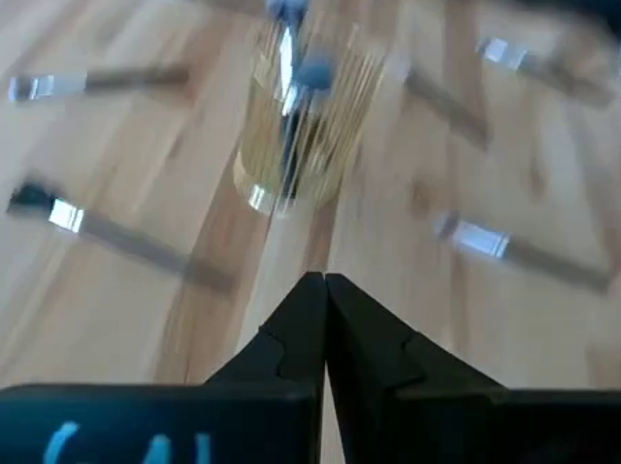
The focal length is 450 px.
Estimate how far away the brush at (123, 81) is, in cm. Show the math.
Real span ≈ 13.9 cm
Endpoints: (9, 89), (189, 77)
Apparent span = √((189 - 9)² + (89 - 77)²) = 180 px
Distance = focal length · real span / apparent span = 450 · 13.9 / 180 = 34.8 cm
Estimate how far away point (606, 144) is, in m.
0.447
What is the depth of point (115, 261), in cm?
27.7
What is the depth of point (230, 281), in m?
0.283
